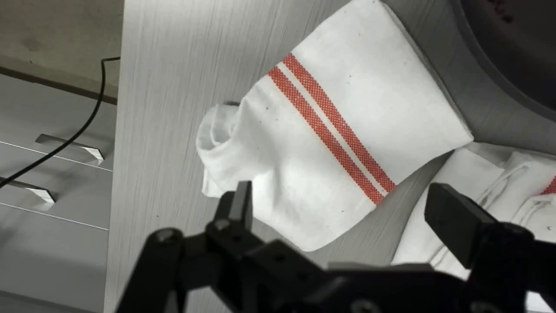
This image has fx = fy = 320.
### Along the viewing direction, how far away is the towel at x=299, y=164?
25.3 centimeters

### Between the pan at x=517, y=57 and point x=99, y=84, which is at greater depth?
Point x=99, y=84

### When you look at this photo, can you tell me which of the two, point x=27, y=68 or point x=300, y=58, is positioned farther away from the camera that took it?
Point x=27, y=68

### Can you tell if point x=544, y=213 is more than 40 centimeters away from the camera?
No

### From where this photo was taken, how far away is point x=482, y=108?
25.8 centimeters

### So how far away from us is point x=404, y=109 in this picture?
24.5 centimeters

